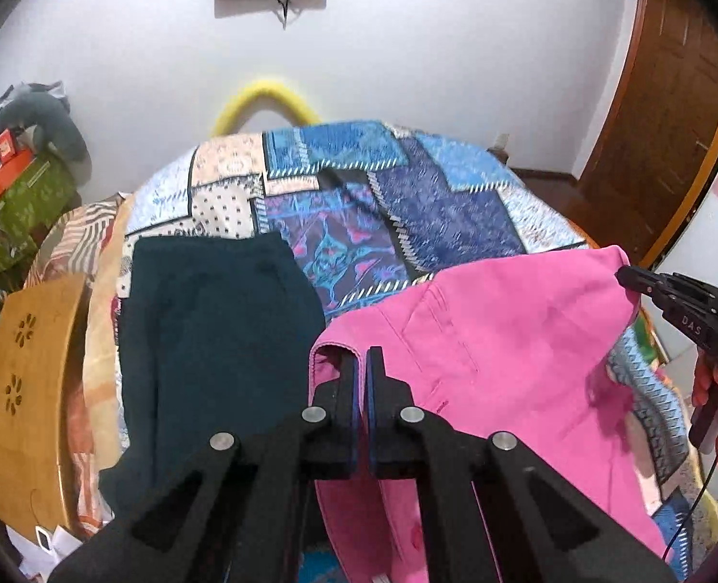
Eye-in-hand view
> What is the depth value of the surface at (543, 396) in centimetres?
14.6 cm
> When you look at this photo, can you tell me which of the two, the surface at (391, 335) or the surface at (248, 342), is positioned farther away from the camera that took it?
the surface at (248, 342)
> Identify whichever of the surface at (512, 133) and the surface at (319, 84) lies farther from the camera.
the surface at (512, 133)
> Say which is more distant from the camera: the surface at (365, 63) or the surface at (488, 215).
the surface at (365, 63)
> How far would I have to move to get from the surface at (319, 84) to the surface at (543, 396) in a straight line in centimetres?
127.0 cm
